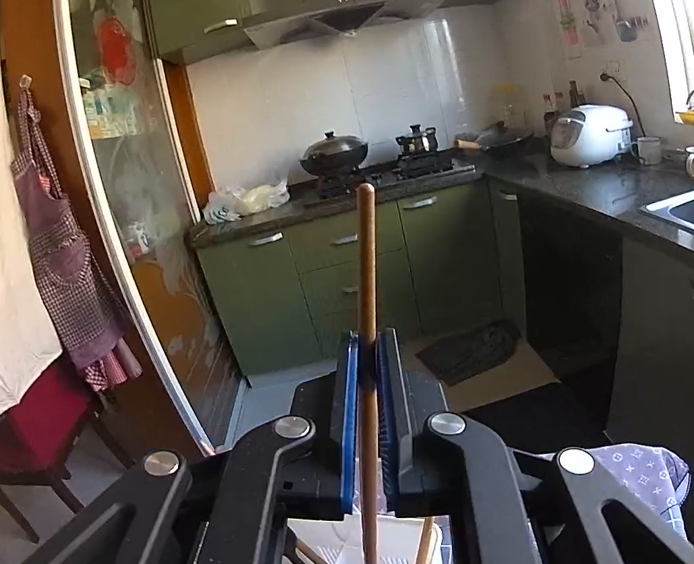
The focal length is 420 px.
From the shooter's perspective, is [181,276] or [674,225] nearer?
[674,225]

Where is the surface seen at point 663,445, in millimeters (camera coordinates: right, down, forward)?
(782, 434, 757)

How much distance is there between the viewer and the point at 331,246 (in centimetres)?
173.0

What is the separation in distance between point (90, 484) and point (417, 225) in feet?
6.171

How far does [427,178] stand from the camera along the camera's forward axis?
1683 millimetres

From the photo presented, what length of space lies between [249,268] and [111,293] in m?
0.679

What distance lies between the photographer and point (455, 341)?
193.6 centimetres

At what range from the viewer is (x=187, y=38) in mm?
1510

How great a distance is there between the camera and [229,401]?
1.749 metres

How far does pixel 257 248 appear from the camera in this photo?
171.5cm

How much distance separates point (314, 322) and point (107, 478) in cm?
123.0

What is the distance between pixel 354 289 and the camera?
180.9 centimetres

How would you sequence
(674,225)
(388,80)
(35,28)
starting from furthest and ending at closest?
1. (388,80)
2. (35,28)
3. (674,225)

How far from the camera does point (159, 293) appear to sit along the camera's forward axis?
4.429ft

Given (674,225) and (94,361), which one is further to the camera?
(94,361)

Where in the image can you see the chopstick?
(367, 286)

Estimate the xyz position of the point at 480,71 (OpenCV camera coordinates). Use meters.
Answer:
(0.728, -1.139, 1.974)

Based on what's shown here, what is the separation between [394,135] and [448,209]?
2.059ft
